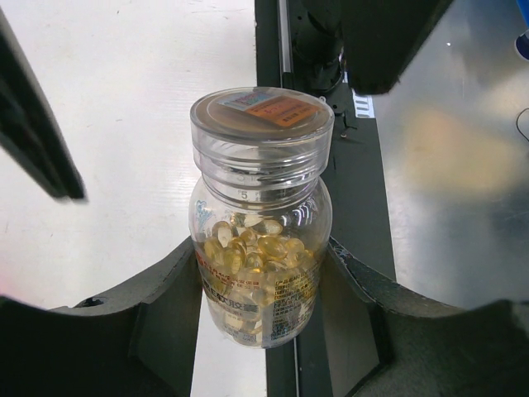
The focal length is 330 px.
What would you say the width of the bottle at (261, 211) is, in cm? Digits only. 5.0
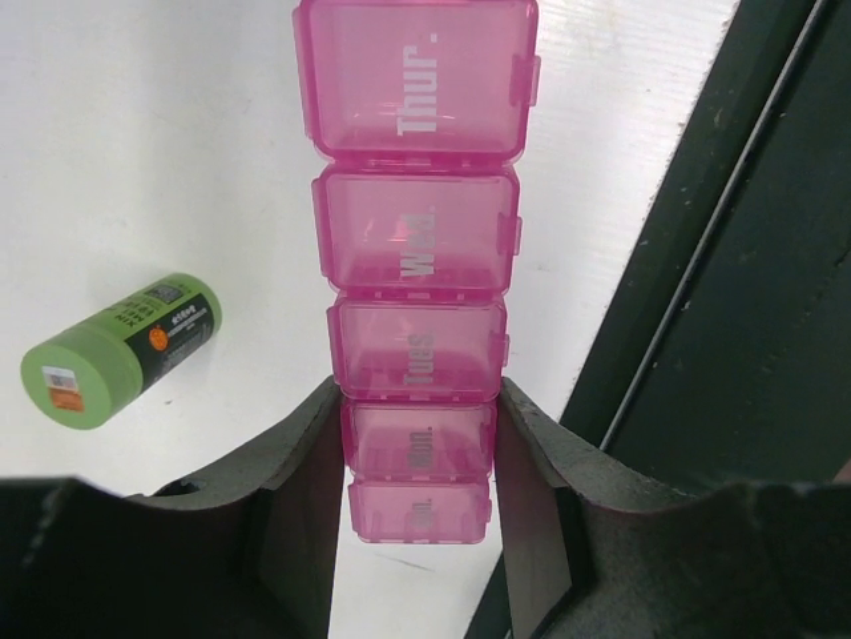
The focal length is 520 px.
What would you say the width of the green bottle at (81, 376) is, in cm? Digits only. 4.7
